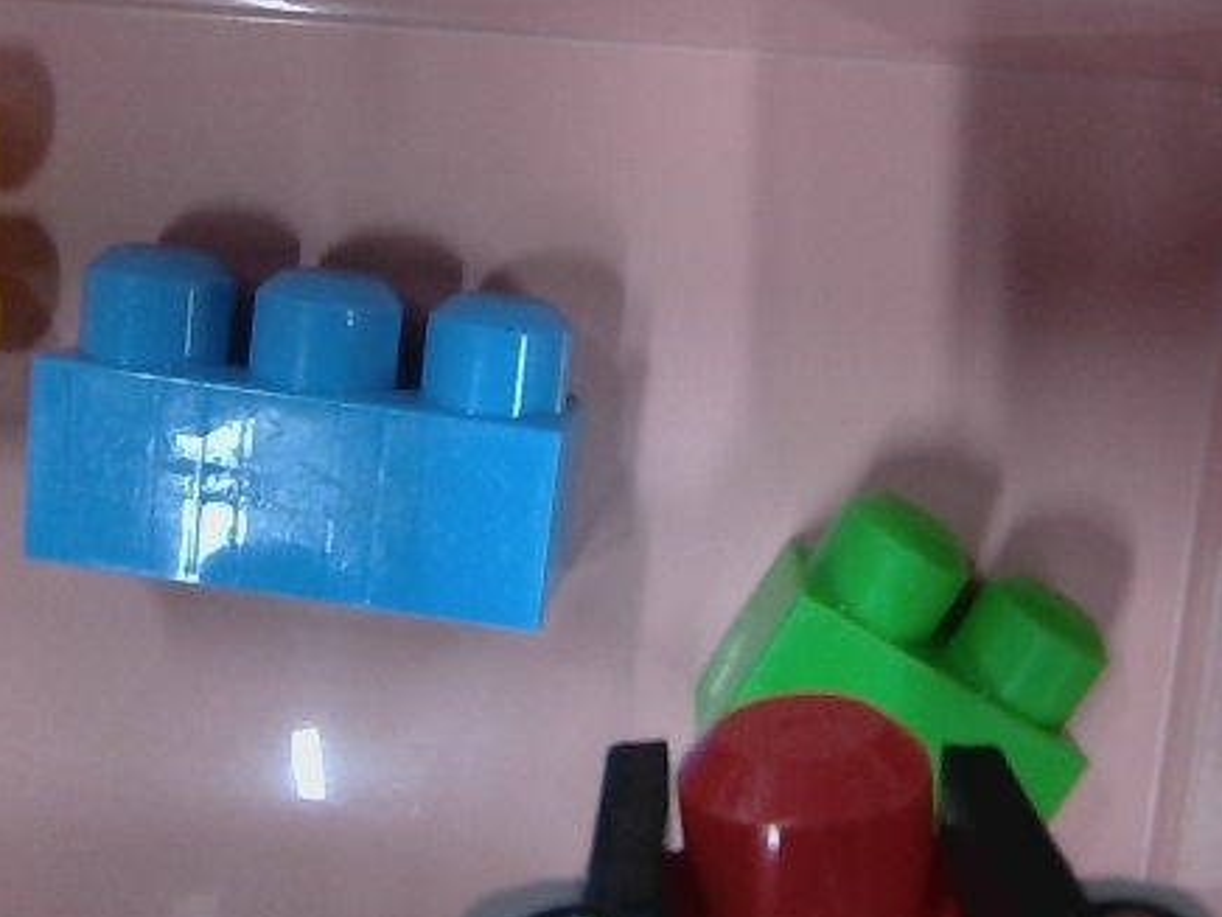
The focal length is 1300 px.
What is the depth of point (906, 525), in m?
0.246
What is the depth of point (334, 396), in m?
0.227
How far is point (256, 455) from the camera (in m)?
0.228
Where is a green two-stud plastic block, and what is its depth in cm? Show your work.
Pixel: (878, 618)
Edges: (753, 600), (1093, 686)
Span in the image = sqrt((1093 - 753)^2 + (686 - 600)^2) = 351 px
Real span ≈ 6.5 cm
Depth = focal length * real span / span in the image = 1300 * 6.5 / 351 = 24.1 cm
